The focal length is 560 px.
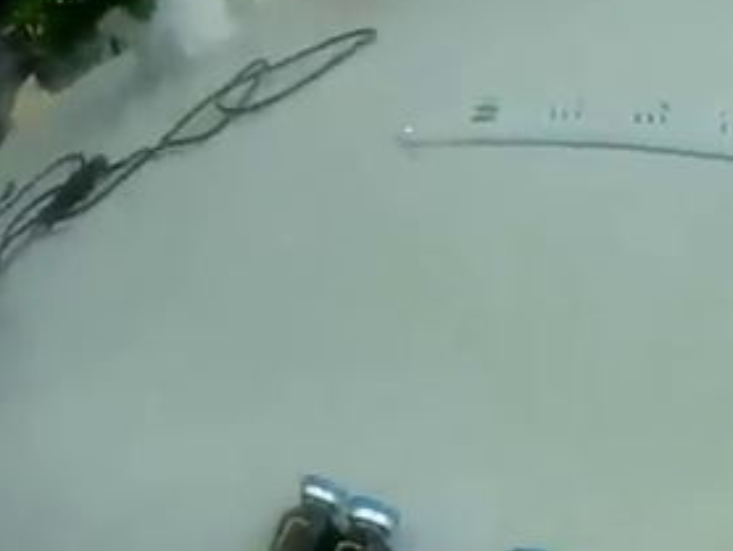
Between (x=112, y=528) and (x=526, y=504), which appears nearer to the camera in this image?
(x=526, y=504)

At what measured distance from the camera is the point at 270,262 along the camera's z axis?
25.7cm

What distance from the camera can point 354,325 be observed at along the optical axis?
0.674ft

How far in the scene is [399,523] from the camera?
5.65 inches

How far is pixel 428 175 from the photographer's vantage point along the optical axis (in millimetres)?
258

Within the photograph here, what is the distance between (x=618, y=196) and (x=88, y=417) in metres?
0.254

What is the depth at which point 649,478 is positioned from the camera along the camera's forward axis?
0.123m

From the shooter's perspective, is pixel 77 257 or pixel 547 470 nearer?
pixel 547 470

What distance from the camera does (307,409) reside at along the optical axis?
0.186 metres

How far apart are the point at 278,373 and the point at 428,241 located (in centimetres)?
7.7

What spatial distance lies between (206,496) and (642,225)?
0.602 feet

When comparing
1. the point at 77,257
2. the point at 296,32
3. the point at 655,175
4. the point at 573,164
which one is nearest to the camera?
the point at 655,175

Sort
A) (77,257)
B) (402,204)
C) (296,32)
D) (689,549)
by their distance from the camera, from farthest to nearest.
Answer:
(296,32)
(77,257)
(402,204)
(689,549)

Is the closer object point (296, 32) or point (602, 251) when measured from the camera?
point (602, 251)

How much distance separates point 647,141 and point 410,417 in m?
0.163

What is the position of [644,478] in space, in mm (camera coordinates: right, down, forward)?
(71, 51, 124)

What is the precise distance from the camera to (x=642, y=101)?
25.0cm

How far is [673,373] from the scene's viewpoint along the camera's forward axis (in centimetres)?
14.2

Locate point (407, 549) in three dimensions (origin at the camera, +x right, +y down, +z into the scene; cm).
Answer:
(0.9, 7.3, 13.7)

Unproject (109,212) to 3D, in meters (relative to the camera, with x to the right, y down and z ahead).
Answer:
(-0.205, -0.060, 0.408)

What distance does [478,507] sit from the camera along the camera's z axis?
0.138m

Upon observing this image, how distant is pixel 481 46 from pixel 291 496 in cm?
31.4

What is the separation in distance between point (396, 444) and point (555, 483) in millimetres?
50
